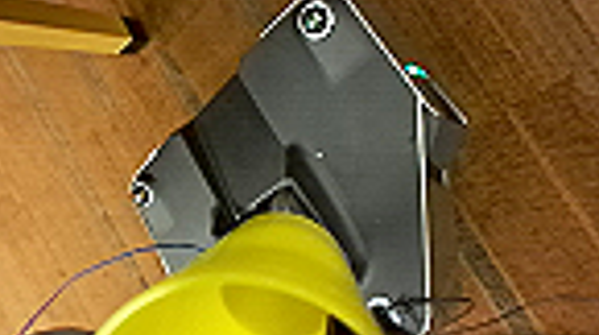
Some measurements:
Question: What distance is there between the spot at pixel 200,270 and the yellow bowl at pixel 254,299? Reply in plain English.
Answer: Approximately 4.7 cm.

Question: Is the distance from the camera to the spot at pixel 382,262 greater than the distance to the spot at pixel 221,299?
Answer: yes

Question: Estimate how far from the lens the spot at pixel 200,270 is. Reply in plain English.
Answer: About 10.8 cm.

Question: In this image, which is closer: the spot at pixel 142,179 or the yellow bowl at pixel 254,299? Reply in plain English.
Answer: That's the yellow bowl at pixel 254,299.

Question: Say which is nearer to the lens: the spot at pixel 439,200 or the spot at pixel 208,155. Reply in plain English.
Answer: The nearer one is the spot at pixel 439,200.

